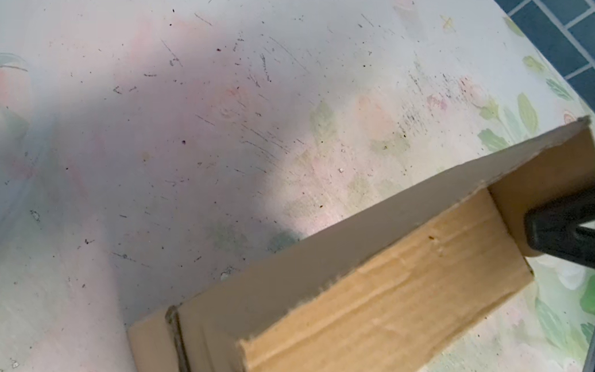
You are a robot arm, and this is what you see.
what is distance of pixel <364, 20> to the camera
approx. 0.453 m

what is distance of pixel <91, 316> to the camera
approx. 0.228 m

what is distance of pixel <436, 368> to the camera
approx. 0.347 m

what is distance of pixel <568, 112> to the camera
approx. 0.584 m

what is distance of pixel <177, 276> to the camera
approx. 0.262 m

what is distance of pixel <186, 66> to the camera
approx. 0.323 m

